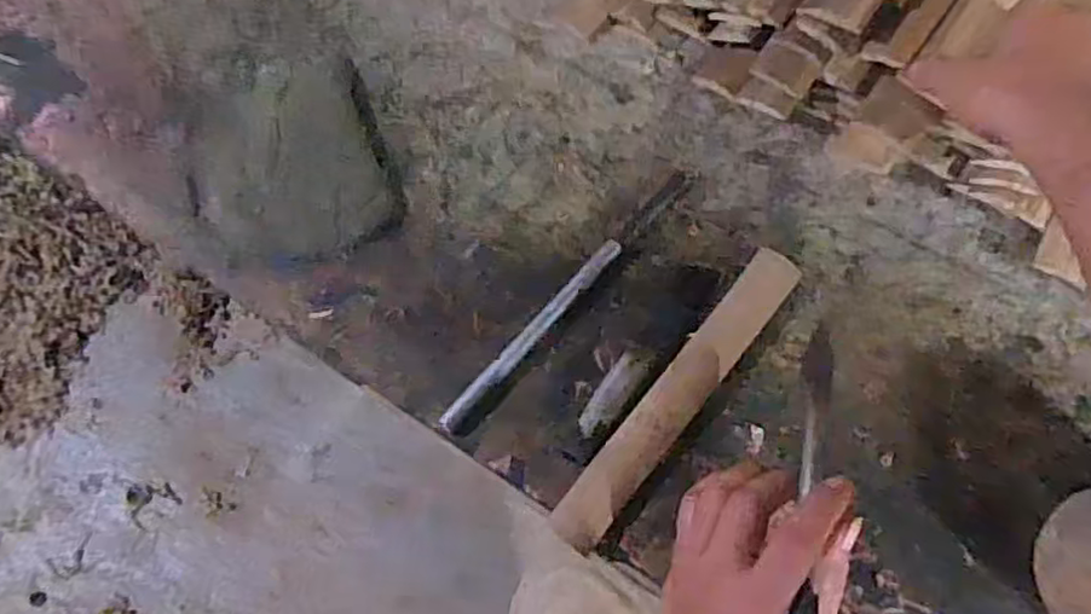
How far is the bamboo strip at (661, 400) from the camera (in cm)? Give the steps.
Opposite edges: (785, 257), (564, 540)
True size: about 22.8 cm
Size in pixels = sqrt((785 - 564)^2 + (540 - 257)^2) = 359 px
Focal length: about 790 px
Distance from the camera = focal length * true size / size in pixels = 790 * 22.8 / 359 = 50.2 cm
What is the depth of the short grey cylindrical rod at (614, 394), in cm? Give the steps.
Opposite edges: (641, 354), (583, 437)
True size: about 6.4 cm
Size in pixels = sqrt((641 - 583)^2 + (437 - 354)^2) = 101 px
Distance from the camera = focal length * true size / size in pixels = 790 * 6.4 / 101 = 50.1 cm
